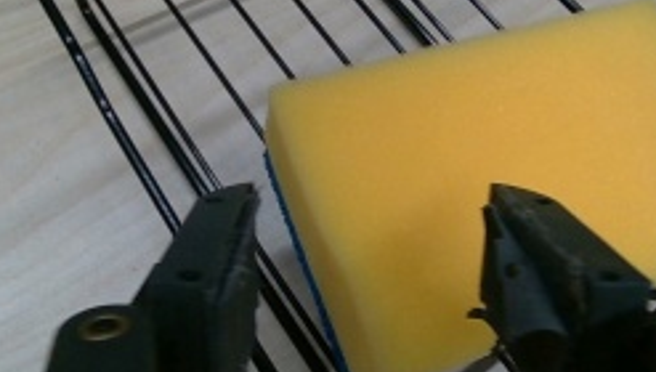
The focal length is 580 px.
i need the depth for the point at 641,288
7.0 cm
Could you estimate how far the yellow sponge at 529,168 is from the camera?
12.3 cm
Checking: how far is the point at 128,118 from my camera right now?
19.5 cm
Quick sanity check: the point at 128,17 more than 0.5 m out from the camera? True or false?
false
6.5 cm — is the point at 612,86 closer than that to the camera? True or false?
false
